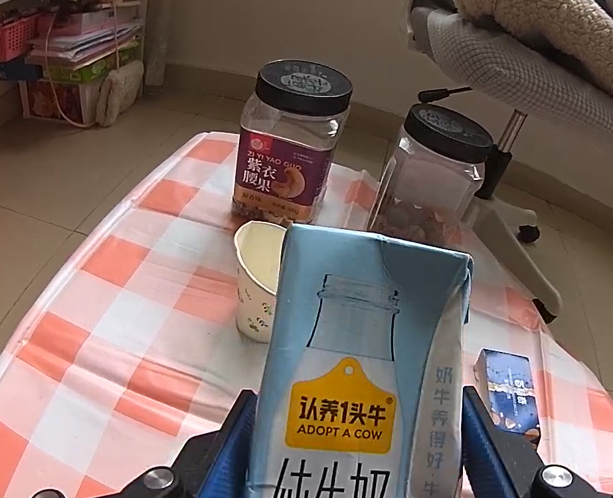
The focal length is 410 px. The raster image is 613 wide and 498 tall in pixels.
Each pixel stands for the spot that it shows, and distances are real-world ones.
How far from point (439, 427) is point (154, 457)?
25.1 cm

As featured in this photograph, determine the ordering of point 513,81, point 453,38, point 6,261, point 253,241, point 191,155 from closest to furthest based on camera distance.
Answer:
point 253,241, point 513,81, point 453,38, point 191,155, point 6,261

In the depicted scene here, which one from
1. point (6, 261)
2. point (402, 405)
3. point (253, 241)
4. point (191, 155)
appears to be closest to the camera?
point (402, 405)

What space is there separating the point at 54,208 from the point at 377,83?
97.8 cm

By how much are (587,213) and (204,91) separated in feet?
4.668

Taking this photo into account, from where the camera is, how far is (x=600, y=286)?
0.968m

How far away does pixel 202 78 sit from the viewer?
128.8cm

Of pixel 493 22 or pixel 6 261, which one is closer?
pixel 493 22

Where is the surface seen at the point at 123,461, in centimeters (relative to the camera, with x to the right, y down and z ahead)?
(-14.0, 14.9, 25.0)

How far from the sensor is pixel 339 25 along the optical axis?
1.110 meters

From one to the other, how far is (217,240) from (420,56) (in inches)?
38.96

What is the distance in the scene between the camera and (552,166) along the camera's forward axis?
3.927 feet

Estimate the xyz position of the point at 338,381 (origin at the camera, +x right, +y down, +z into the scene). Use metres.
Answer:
(0.007, 0.030, 0.089)

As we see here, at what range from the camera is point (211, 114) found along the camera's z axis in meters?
1.223

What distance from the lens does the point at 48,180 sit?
890 mm

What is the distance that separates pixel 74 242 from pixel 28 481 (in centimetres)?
63.2

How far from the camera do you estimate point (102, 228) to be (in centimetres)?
42.0

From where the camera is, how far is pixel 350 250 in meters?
0.102

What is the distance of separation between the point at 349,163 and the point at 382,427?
43.52 inches

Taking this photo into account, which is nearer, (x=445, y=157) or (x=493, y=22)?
(x=445, y=157)

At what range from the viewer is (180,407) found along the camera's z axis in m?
0.292

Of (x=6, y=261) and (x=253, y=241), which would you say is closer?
(x=253, y=241)

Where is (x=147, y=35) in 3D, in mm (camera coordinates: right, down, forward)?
(-525, -694, 1123)
